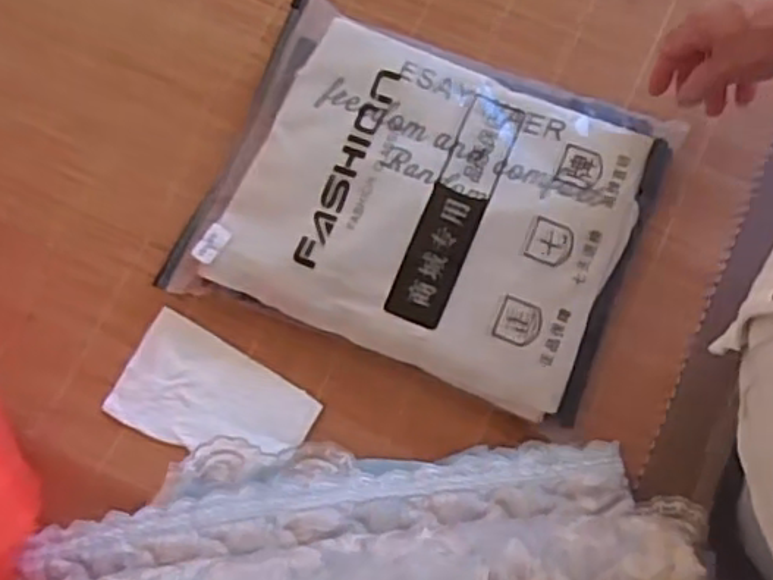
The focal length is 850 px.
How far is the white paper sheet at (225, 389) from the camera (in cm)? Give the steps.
Endpoints: (138, 344), (302, 442)
Physical size ≈ 14.5 cm
Apparent size = √((302 - 138)² + (442 - 344)²) = 191 px
Distance = focal length × physical size / apparent size = 850 × 14.5 / 191 = 64.5 cm
